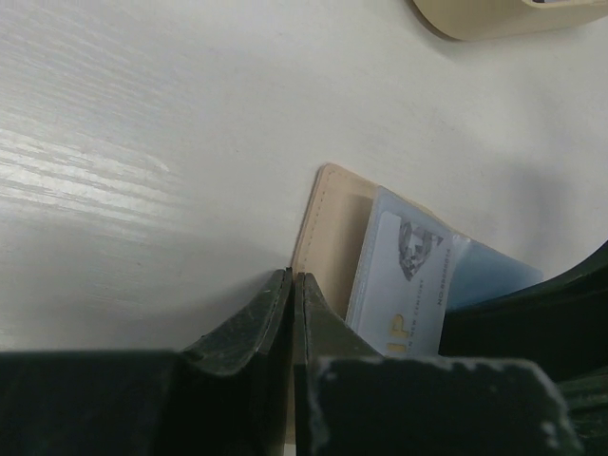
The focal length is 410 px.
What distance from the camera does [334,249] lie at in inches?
6.44

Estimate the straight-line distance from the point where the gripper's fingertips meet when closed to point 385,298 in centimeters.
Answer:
3.9

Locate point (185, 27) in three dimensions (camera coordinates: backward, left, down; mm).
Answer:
(-136, 39, -66)

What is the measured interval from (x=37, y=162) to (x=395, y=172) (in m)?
0.134

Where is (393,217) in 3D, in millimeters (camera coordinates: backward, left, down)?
(-169, -37, -4)

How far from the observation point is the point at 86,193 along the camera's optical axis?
4.74 inches

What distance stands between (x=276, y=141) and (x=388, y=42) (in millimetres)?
75

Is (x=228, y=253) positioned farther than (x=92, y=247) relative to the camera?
Yes

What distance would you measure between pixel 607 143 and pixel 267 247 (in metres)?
0.279

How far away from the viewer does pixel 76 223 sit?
11.9 centimetres

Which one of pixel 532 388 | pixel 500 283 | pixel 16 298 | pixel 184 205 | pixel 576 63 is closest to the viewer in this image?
pixel 532 388

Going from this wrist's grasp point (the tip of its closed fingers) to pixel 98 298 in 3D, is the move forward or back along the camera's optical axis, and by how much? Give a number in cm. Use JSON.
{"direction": "back", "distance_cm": 2.8}

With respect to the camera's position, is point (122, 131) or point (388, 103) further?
point (388, 103)

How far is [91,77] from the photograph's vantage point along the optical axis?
0.399 ft

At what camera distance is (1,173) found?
0.361 feet

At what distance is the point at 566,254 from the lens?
0.850 ft

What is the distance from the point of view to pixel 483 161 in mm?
216

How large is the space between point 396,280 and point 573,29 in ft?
0.759

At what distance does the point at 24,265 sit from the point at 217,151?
0.066 metres

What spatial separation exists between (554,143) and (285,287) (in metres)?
0.218

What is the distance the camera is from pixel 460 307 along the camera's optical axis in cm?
18.6

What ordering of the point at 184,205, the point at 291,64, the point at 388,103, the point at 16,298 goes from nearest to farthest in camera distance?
the point at 16,298
the point at 184,205
the point at 291,64
the point at 388,103

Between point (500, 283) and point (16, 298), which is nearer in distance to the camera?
point (16, 298)

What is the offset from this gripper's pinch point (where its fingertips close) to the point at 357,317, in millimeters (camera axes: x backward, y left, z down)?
(-9, -23, 16)

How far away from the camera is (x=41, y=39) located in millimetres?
115

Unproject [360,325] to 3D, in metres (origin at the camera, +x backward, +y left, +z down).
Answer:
(-0.158, -0.022, 0.038)

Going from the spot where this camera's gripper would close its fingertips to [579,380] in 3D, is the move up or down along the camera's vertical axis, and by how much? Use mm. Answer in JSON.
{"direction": "down", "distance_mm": 22}
